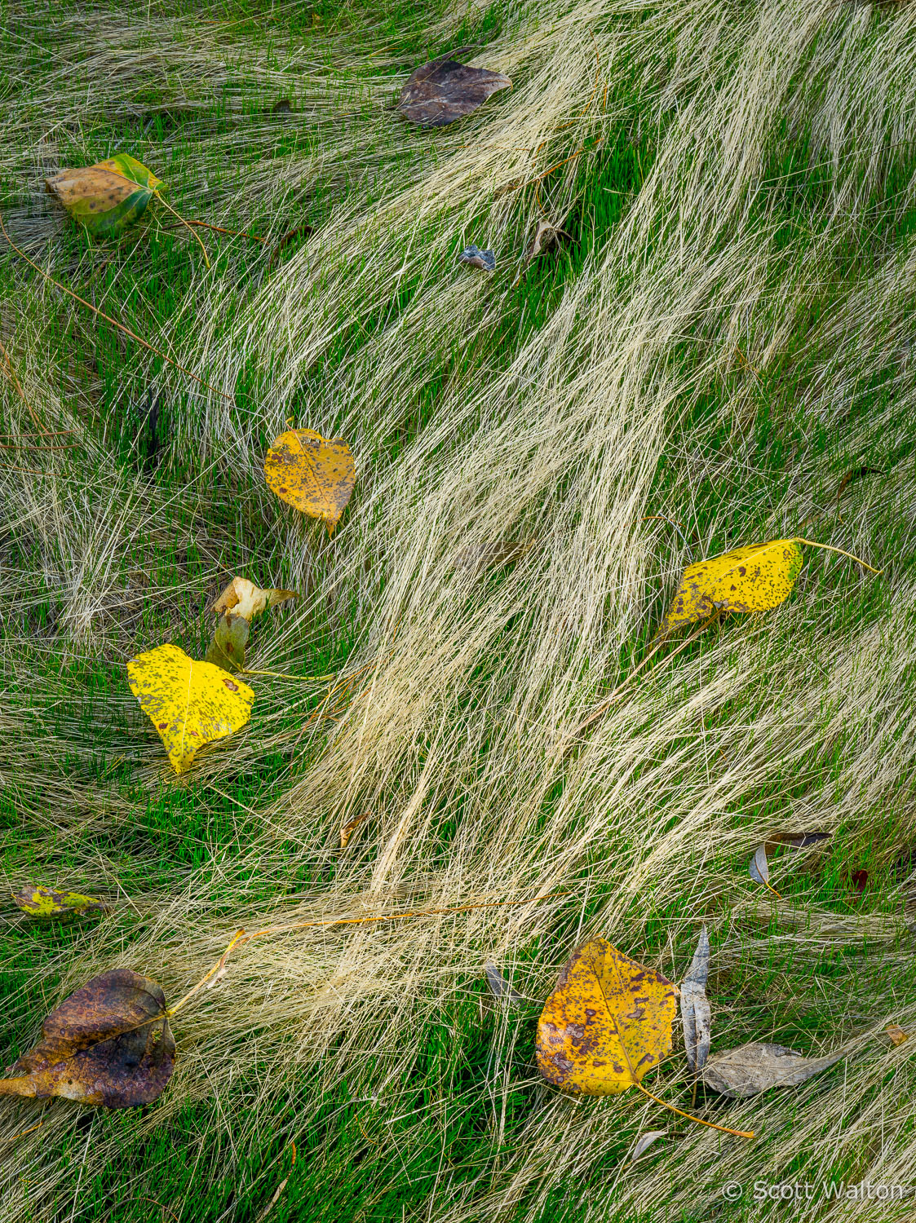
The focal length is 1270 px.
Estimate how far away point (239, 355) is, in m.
0.66
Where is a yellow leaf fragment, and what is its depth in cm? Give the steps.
Location: (604, 1022)
Edge pixels: (568, 1091), (635, 960)
Apparent size = √((635 - 568)² + (1091 - 960)²) = 147 px
Actual size ≈ 5.4 cm
Distance = focal length · actual size / apparent size = 1270 · 5.4 / 147 = 46.7 cm
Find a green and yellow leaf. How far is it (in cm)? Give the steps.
Location: (188, 701)
Edge pixels: (132, 658), (232, 733)
Apparent size = √((232 - 132)² + (733 - 658)²) = 125 px
Actual size ≈ 5.2 cm
Distance = focal length · actual size / apparent size = 1270 · 5.2 / 125 = 52.8 cm
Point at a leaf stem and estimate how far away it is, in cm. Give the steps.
Location: (696, 1118)
Edge pixels: (634, 1086), (751, 1137)
Apparent size = √((751 - 634)² + (1137 - 1086)²) = 128 px
Actual size ≈ 4.7 cm
Distance = focal length · actual size / apparent size = 1270 · 4.7 / 128 = 46.6 cm
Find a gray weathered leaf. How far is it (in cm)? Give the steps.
Location: (696, 1007)
Edge pixels: (693, 1073), (703, 926)
Apparent size = √((703 - 693)² + (1073 - 926)²) = 147 px
Actual size ≈ 5.6 cm
Distance = focal length · actual size / apparent size = 1270 · 5.6 / 147 = 48.4 cm
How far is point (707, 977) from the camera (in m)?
0.50
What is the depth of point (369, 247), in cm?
69.6
